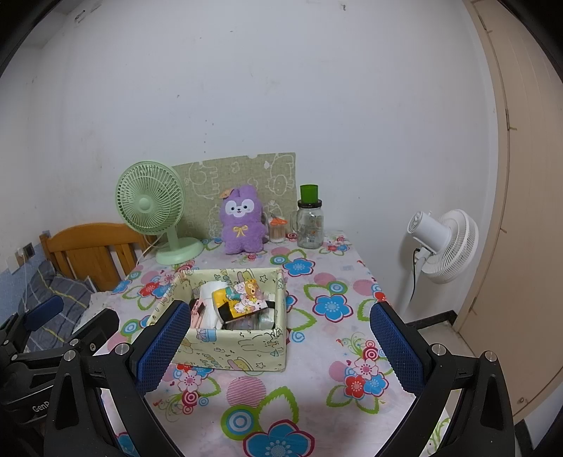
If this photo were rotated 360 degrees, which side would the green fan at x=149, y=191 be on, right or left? left
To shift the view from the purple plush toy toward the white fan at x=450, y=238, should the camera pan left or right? right
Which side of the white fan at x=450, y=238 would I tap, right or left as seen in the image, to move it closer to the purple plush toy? right
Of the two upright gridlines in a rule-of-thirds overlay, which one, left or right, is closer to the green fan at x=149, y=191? left
